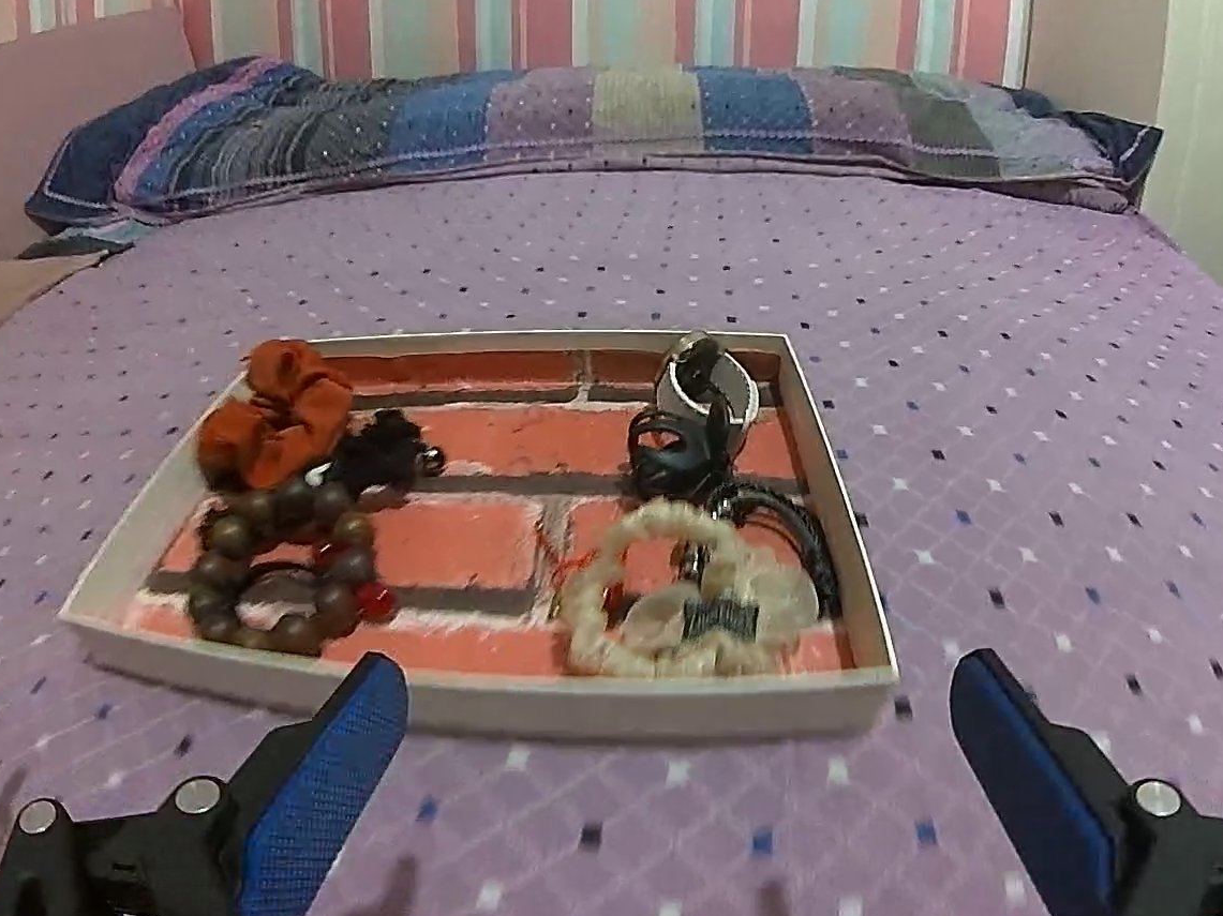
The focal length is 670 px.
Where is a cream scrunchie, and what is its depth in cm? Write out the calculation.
Position in the image: (651, 644)
Opposite edges: (561, 591), (812, 584)
Span in pixels = sqrt((812 - 561)^2 + (591 - 584)^2) = 251 px
Actual span ≈ 9.1 cm
Depth = focal length * actual span / span in pixels = 670 * 9.1 / 251 = 24.3 cm
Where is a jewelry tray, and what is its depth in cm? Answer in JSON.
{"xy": [525, 417], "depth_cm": 36.7}
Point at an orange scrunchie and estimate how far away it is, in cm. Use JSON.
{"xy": [264, 441], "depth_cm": 29.3}
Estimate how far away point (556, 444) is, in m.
0.35
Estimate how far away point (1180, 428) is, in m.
0.37
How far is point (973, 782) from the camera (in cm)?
19.0
